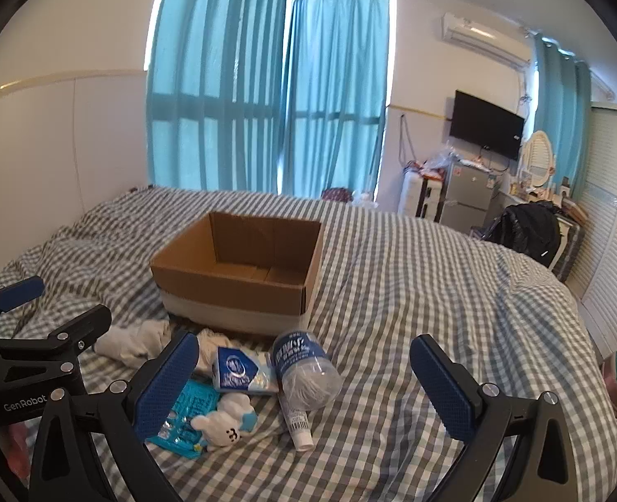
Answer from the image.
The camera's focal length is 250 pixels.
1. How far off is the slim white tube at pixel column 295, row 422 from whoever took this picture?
0.225 m
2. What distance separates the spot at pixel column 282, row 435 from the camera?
0.221 m
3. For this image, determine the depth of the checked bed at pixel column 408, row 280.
0.423 m
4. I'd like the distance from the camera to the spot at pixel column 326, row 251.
0.542 m
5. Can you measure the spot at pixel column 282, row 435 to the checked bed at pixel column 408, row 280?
0.323 m
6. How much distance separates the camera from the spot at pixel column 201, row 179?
1.250 m
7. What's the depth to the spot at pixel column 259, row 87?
1.566 m
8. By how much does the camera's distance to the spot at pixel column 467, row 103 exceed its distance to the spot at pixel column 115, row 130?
0.939 m
